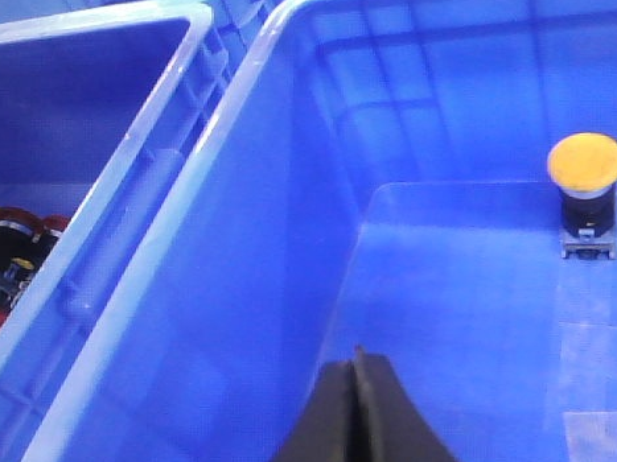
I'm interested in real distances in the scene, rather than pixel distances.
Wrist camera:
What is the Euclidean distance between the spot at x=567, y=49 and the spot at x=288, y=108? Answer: 152 mm.
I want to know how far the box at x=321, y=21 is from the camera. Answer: 370 mm.
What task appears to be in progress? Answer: Possibly picking an object from a bin.
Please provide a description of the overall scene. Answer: The view looks down into a blue plastic bin that is empty apart from a small object with a rounded yellow-orange top, a black body and a metallic-looking base, near the right edge. To the left, part of a second blue bin is visible, holding some dark items with red and yellow parts. A blurred, dark, pointed shape, likely part of the gripper, extends into view from the bottom.
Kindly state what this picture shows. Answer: The picture shows a blue plastic bin containing a small black object with a yellow-orange top, with another blue bin holding dark items partly visible at the left.
